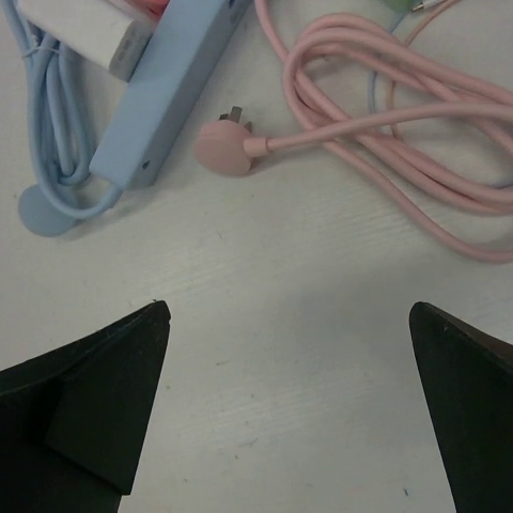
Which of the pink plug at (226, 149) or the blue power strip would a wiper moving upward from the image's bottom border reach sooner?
the pink plug
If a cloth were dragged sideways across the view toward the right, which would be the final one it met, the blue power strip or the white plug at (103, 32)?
the blue power strip
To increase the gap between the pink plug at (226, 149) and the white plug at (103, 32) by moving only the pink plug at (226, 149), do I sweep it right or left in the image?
right
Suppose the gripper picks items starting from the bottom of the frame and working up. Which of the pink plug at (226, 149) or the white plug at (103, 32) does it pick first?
the pink plug
